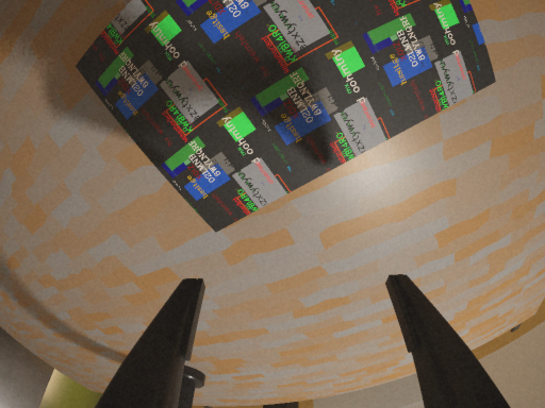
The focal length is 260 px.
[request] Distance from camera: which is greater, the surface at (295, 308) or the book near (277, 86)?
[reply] The surface at (295, 308)
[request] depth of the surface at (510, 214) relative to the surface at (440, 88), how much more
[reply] 2.8 inches
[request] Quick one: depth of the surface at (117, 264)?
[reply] 9.4 inches
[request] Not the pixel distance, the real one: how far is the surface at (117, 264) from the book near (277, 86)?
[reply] 9.2 inches
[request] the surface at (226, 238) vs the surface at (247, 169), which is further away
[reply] The surface at (226, 238)
